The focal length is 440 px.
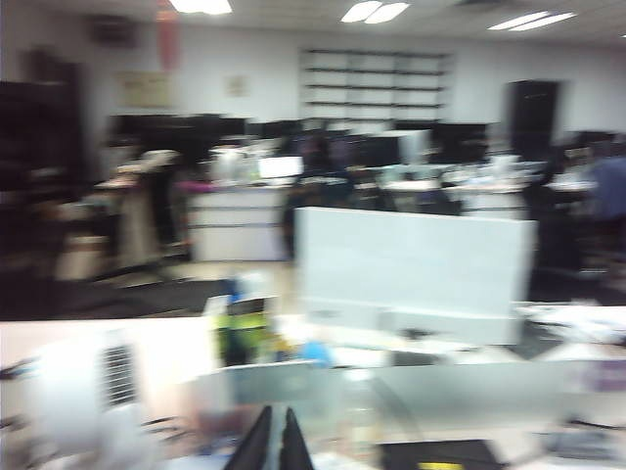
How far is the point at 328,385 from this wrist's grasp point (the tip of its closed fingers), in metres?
0.896

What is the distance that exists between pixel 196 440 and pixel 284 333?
0.353m

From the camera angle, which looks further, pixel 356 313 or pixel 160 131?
pixel 160 131

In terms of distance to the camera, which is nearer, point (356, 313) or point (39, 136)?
point (356, 313)

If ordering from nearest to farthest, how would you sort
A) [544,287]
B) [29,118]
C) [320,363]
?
[320,363] < [544,287] < [29,118]

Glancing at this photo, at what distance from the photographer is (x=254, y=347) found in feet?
3.637

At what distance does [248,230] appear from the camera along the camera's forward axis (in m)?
4.105

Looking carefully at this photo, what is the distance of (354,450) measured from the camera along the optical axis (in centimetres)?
86.8

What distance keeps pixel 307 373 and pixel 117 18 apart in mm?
5860

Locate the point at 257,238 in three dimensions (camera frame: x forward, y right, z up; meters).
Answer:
(4.115, -0.592, -0.020)

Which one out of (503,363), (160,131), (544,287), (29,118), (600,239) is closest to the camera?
(503,363)

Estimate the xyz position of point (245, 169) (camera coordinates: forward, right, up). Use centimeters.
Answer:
(421.8, -71.8, 63.1)

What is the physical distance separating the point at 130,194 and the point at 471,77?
4.274 m

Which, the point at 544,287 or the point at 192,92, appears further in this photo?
the point at 192,92

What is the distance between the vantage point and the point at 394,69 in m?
5.681

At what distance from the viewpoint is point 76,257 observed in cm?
364.3

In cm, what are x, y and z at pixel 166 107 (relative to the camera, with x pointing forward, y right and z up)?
(567.7, -197.0, 164.3)

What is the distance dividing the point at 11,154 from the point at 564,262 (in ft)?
14.133

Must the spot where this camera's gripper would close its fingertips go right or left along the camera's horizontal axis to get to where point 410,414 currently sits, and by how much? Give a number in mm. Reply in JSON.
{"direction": "right", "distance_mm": 207}

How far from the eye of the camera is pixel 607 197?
3.480 meters

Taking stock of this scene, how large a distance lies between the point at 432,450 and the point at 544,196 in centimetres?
214.8

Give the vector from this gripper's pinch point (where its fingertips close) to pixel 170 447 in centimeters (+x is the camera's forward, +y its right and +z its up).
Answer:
(79.5, -29.1, -38.4)

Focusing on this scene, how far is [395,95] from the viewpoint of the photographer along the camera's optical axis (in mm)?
5777

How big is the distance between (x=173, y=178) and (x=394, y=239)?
3.342m

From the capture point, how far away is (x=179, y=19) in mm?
5477

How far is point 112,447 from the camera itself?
28.54 inches

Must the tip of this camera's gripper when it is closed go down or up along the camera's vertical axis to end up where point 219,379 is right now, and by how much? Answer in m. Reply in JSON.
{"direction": "down", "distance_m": 0.246}
